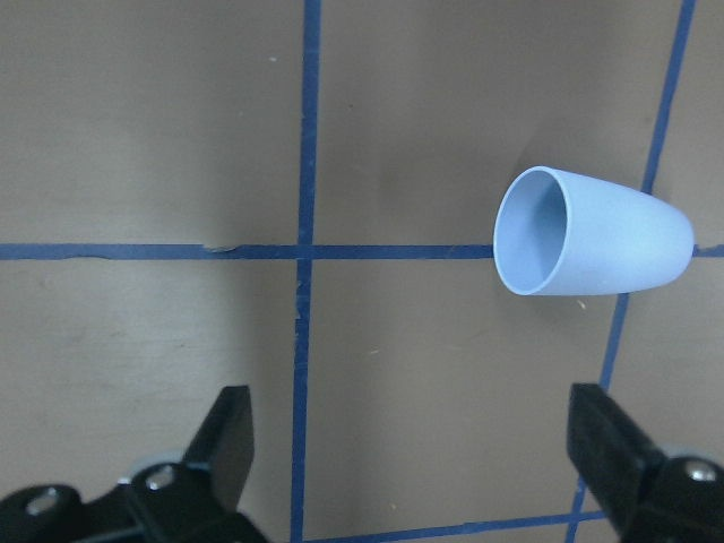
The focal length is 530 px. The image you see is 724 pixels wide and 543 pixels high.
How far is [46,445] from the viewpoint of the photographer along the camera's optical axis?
355 millimetres

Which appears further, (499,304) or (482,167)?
(499,304)

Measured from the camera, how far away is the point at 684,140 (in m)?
0.37

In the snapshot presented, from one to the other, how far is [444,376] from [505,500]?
13.5 centimetres

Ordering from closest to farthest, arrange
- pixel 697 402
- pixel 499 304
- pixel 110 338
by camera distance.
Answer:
pixel 110 338 < pixel 499 304 < pixel 697 402

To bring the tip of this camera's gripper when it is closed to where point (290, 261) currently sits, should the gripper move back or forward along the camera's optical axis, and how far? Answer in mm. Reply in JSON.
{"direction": "forward", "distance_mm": 187}

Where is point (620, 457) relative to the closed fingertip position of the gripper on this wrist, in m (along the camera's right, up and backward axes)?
(0.042, -0.002, 0.045)

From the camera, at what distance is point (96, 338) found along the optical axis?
33.9 cm

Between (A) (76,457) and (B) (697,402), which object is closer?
(A) (76,457)

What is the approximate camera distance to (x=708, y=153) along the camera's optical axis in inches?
14.74

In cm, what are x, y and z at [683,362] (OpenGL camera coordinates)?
(25.4, -7.5, -42.8)

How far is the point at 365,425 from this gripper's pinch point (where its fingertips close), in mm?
248

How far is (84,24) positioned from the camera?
0.936 feet

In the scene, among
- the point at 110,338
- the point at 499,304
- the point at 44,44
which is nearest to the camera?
the point at 44,44

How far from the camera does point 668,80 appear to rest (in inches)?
13.87

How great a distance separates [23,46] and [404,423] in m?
0.34

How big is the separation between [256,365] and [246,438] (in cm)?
23.2

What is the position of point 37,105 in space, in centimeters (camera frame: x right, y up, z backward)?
(-18.6, 9.2, -29.3)

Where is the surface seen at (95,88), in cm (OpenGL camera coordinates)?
(-15.5, 10.2, -29.6)

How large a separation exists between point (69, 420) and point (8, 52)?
22.8cm

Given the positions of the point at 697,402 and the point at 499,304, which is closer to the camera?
the point at 499,304

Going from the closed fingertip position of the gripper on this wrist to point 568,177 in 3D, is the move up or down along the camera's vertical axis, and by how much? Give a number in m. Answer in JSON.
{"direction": "up", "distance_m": 0.093}

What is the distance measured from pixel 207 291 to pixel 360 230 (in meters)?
0.11

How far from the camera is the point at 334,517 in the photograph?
414 millimetres

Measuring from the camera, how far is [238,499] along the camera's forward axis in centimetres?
13.2

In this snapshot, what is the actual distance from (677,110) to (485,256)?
163mm

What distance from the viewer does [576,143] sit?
356 millimetres
